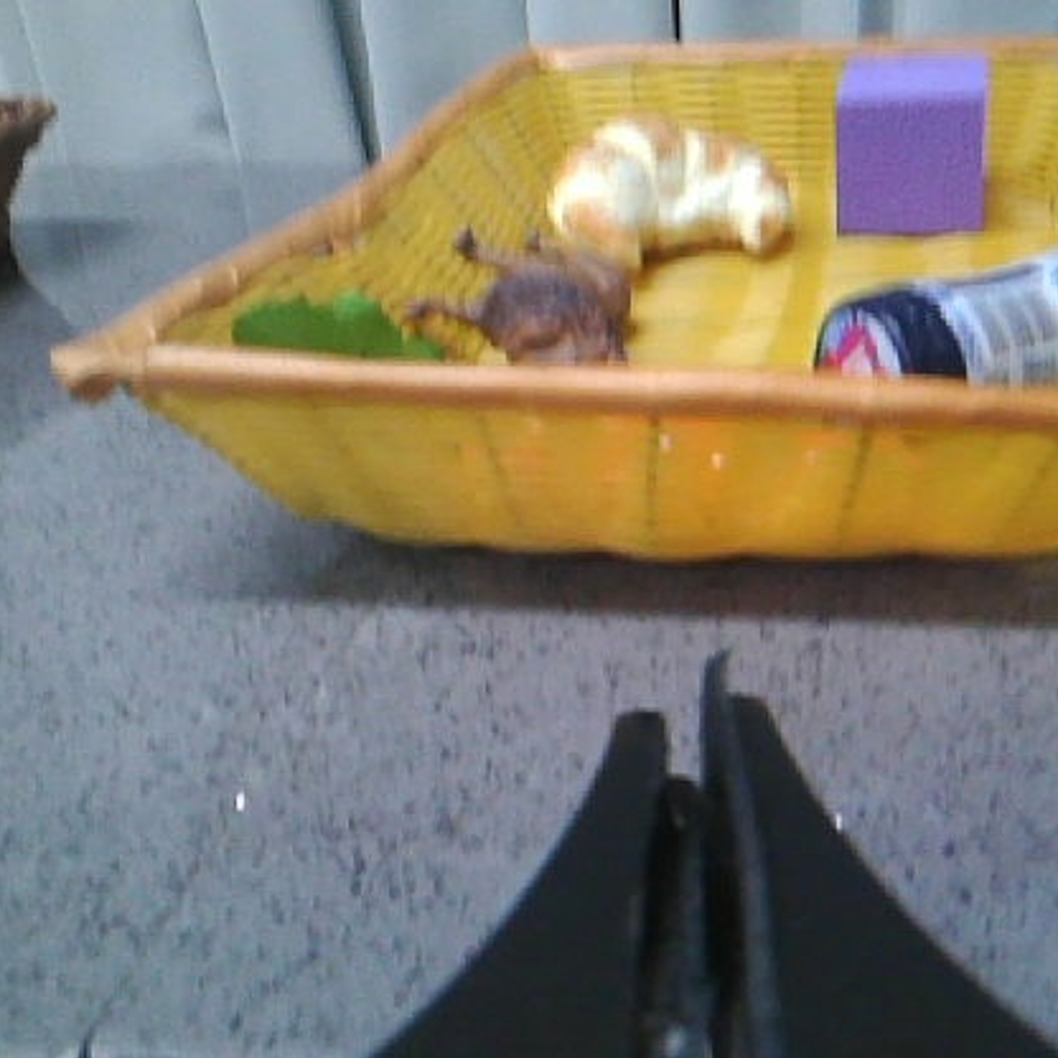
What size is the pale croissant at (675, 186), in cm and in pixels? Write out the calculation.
Real span ≈ 9.6 cm
Endpoints: (546, 202), (779, 175)
Apparent span = √((779 - 546)² + (202 - 175)²) = 235 px
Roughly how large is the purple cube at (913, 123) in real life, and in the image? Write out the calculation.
Real span ≈ 7.7 cm
Endpoints: (913, 57), (913, 232)
Apparent span = 232 - 57 = 175 px
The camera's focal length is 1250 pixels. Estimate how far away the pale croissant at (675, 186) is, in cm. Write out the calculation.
Distance = focal length · real span / apparent span = 1250 · 9.6 / 235 = 51.1 cm
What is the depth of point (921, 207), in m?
0.521
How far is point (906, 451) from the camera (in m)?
0.264
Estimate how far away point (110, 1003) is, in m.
0.204
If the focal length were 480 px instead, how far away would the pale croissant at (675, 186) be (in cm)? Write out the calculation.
Distance = focal length · real span / apparent span = 480 · 9.6 / 235 = 19.6 cm
